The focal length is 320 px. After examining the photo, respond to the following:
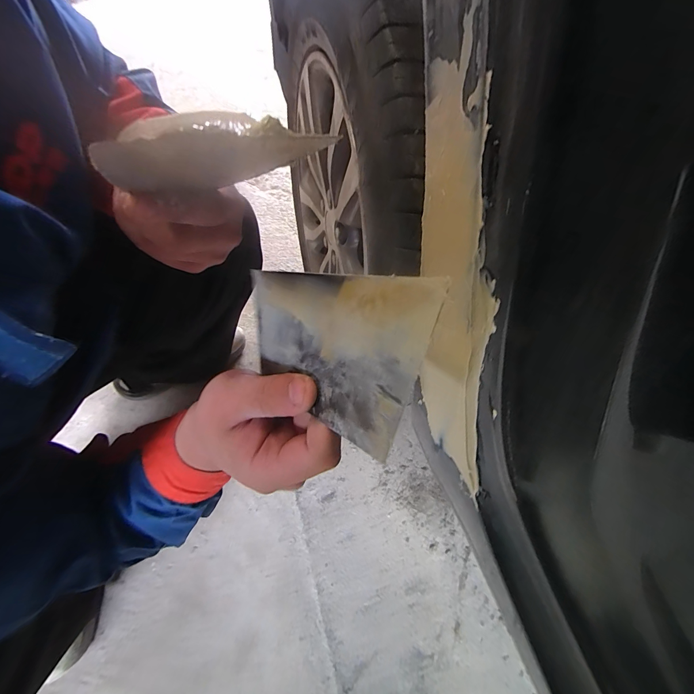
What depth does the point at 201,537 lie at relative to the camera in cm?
57.9

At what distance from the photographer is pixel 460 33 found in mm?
118

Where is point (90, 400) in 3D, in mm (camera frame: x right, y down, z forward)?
(-575, 120, 723)

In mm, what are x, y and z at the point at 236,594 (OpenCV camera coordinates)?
(-184, 413, 540)

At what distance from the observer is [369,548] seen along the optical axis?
0.57 meters

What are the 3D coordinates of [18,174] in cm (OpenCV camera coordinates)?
(-23.1, -12.1, 22.8)

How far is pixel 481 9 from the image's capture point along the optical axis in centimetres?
10.7

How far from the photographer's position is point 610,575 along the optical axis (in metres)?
0.18

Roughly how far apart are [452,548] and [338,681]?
10.22 inches

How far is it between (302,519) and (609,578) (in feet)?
1.68

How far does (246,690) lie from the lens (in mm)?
478

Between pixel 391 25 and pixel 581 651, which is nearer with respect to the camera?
pixel 581 651

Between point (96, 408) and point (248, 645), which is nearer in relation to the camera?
point (248, 645)

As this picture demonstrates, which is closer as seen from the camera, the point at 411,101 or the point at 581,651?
the point at 581,651

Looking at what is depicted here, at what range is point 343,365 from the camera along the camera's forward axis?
14.3 cm

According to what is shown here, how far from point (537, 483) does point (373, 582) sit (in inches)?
18.86

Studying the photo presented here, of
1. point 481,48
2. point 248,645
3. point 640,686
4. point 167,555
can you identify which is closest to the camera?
point 481,48

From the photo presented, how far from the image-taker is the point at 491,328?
155mm

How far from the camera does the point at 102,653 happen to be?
0.50 metres

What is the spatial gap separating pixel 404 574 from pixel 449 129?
25.05 inches

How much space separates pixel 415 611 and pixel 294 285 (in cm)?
59.9

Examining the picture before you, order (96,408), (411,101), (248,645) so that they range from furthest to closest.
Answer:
1. (96,408)
2. (248,645)
3. (411,101)

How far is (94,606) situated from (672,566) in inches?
26.81
